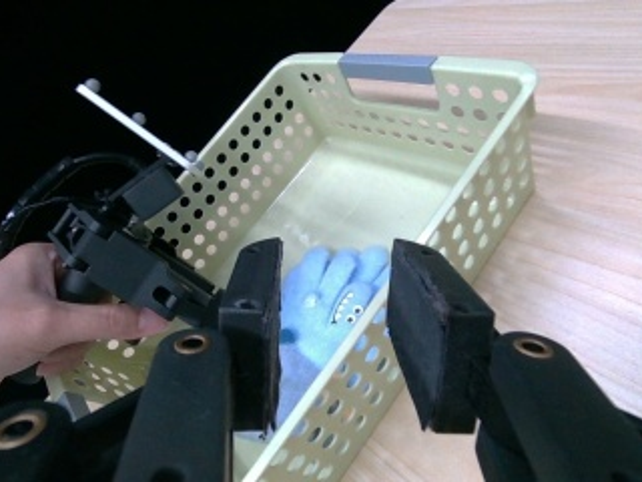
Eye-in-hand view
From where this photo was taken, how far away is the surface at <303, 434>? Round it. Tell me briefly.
Depth: 19 centimeters.
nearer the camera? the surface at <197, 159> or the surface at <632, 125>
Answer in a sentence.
The surface at <632, 125> is nearer.
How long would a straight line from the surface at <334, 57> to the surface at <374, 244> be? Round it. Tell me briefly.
roughly 14 centimeters
